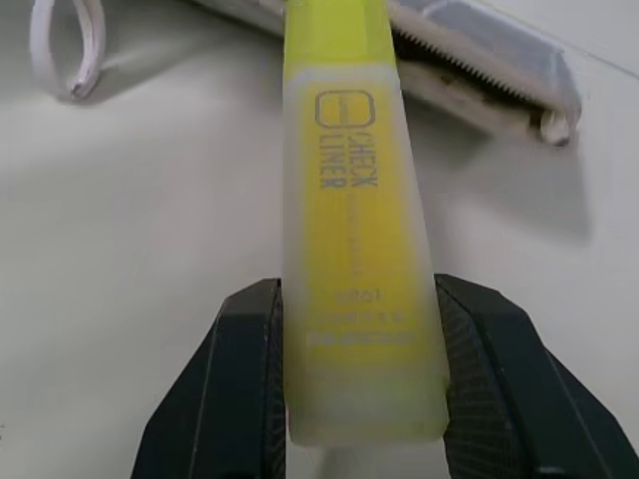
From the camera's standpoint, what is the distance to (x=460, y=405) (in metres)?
0.07

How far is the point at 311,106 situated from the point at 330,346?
0.172 feet

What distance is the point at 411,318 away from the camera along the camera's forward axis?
0.280 ft

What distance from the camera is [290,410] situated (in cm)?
8.0

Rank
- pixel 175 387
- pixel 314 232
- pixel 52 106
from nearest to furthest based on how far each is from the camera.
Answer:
pixel 175 387, pixel 314 232, pixel 52 106

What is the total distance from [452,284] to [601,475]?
1.43 inches

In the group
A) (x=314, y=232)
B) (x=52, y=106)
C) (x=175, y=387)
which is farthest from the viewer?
(x=52, y=106)

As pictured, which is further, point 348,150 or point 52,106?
point 52,106

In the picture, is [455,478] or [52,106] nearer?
[455,478]

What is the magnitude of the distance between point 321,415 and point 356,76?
2.83 inches

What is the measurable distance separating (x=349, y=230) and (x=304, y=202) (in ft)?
0.03

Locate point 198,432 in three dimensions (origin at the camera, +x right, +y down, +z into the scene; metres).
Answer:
(-0.013, 0.021, 0.062)

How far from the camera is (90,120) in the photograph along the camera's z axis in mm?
189

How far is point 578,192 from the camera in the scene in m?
0.20

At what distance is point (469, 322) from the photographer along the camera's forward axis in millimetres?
77

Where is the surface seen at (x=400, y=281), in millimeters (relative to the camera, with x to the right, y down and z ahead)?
(12, 7, 89)

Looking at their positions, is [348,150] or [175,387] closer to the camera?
[175,387]

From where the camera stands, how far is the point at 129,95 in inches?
7.93

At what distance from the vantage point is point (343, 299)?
8.7 cm

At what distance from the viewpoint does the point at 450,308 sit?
0.08 m

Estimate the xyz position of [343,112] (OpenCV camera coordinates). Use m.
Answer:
(0.005, -0.025, 0.114)
